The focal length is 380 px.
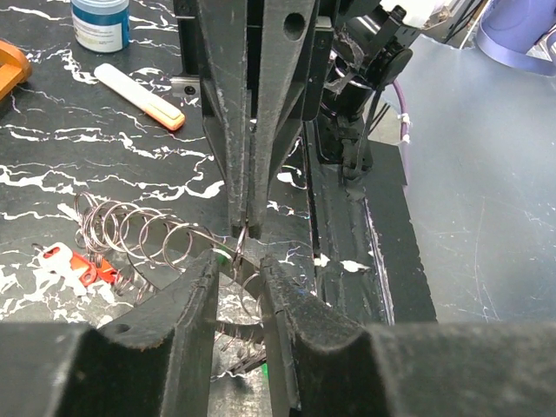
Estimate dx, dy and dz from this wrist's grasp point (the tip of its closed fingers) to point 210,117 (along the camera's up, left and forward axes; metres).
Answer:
(0.065, 0.018, 0.041)

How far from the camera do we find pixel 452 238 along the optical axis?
45.6 centimetres

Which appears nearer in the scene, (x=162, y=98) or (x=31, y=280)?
(x=31, y=280)

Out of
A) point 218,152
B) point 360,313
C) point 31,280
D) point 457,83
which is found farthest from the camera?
point 457,83

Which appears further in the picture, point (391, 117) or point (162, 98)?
point (391, 117)

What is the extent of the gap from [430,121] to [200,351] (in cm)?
55.9

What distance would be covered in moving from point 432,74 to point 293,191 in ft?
1.247

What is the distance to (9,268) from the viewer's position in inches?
11.24

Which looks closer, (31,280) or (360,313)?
(31,280)

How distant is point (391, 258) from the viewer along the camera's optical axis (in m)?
0.411

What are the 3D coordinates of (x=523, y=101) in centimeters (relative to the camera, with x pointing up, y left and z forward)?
(18.4, -42.0, 68.2)

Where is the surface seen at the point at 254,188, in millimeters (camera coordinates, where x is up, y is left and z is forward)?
(8, 9, 145)

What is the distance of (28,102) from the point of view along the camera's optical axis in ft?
1.219

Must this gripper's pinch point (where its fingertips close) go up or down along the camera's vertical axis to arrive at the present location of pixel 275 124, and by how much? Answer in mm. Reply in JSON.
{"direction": "up", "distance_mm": 51}

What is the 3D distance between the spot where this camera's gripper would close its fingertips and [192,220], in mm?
224

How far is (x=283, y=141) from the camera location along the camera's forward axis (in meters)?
0.181

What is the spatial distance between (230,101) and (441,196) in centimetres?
41.4

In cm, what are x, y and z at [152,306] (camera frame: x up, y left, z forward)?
(-2.3, 3.0, 8.6)

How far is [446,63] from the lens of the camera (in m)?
0.671

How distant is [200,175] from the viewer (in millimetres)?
391

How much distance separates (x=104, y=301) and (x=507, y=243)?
0.462 meters

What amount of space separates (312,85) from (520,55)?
0.716 meters

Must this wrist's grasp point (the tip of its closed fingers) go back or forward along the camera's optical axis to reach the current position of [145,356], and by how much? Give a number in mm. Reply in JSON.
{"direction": "back", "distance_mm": 106}

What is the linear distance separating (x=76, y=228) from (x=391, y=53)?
1.168ft

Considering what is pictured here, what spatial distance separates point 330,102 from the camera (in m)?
0.478

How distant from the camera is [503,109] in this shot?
0.648 m

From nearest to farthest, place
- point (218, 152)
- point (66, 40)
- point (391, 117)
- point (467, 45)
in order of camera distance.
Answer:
point (218, 152) < point (66, 40) < point (391, 117) < point (467, 45)
